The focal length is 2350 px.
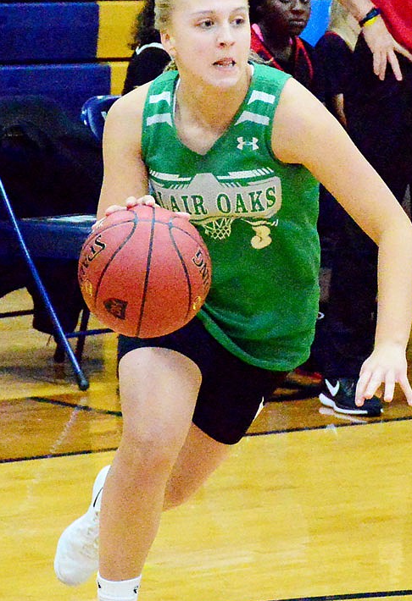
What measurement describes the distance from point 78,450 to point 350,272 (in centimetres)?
138

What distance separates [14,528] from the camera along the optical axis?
645 centimetres

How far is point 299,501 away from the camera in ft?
22.6

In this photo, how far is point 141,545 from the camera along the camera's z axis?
4691mm

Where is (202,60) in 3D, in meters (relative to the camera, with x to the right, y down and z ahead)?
(-0.01, -0.48, 4.70)

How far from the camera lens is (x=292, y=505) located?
681 cm

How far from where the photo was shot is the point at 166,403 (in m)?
4.61

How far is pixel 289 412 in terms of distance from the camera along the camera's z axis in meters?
8.82

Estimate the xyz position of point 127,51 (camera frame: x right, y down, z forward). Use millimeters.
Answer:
(-455, -1447, 13620)

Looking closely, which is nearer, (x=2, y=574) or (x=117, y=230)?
(x=117, y=230)

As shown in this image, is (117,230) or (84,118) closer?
(117,230)

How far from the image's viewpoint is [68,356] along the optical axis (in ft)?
32.4

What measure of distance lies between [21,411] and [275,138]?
167 inches

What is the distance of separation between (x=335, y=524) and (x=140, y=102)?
1.93 meters

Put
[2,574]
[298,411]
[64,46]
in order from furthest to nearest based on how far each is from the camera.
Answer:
[64,46], [298,411], [2,574]

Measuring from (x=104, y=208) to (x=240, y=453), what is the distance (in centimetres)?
300

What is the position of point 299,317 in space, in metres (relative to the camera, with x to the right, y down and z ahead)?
(0.20, 0.04, 5.13)

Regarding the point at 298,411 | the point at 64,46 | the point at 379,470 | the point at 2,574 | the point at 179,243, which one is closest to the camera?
the point at 179,243

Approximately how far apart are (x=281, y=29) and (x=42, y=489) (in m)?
3.43

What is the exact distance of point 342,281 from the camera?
28.4ft

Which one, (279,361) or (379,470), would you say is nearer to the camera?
(279,361)

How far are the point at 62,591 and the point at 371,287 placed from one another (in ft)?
10.5

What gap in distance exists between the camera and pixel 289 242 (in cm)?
497
